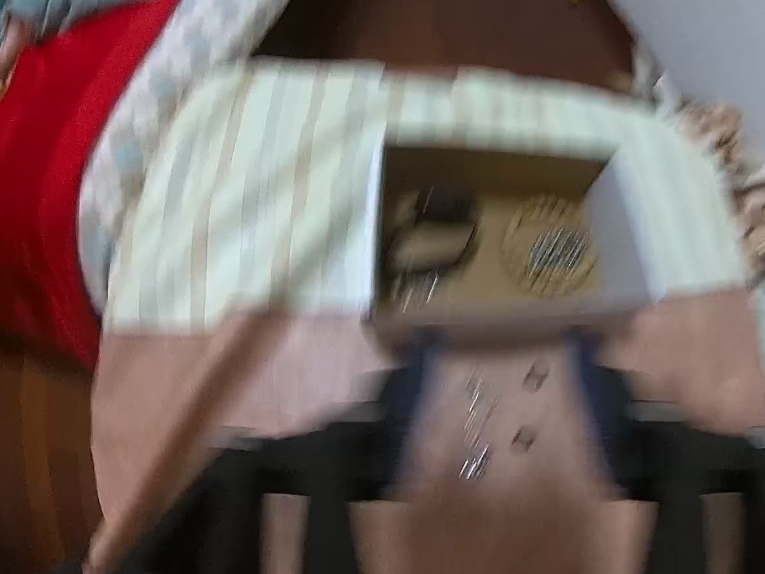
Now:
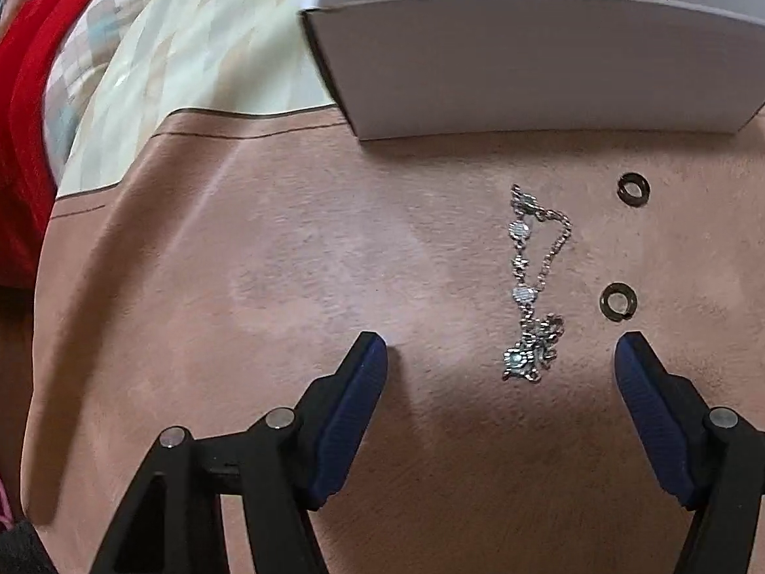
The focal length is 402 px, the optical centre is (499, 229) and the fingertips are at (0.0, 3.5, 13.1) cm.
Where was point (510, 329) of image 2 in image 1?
[462, 456]
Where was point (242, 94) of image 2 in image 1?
[289, 290]
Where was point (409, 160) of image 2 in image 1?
[405, 352]
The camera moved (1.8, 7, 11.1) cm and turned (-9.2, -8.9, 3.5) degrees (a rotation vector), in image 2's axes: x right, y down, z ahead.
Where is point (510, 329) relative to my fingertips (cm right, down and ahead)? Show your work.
In image 1: (462, 456)
Lens distortion: too large to triangulate
Estimated depth ≈ 13.2 cm
Right of the camera = (x − centre x) × depth ÷ focal length = (510 − 499) × 13.2 ÷ 402 = 0.4 cm
Down from the camera = (y − centre y) × depth ÷ focal length = (329 − 229) × 13.2 ÷ 402 = 3.3 cm
From the fingertips = (right, down, depth) − fingertips = (0.4, 3.3, 13.2) − (0.0, 3.5, 13.1) = (0.4, -0.2, 0.1) cm
Between the fingers? yes
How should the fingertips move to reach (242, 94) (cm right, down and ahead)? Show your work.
In image 1: (289, 290)
Lens distortion: too large to triangulate
Estimated depth ≈ 15.0 cm
Right of the camera ≈ -11.8 cm
Down from the camera ≈ -6.3 cm
From the fingertips = (right, down, depth) − fingertips = (-11.8, -6.3, 15.0) − (0.0, 3.5, 13.1) = (-11.8, -9.8, 1.9) cm
Between the fingers? no
